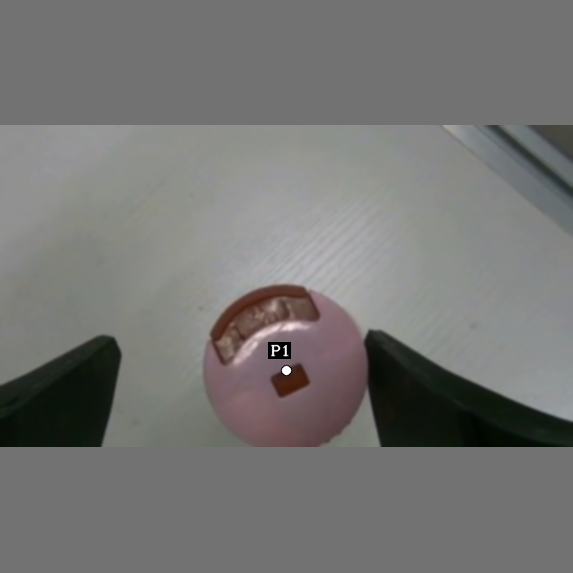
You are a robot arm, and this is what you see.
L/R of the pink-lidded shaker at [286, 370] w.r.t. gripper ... Right
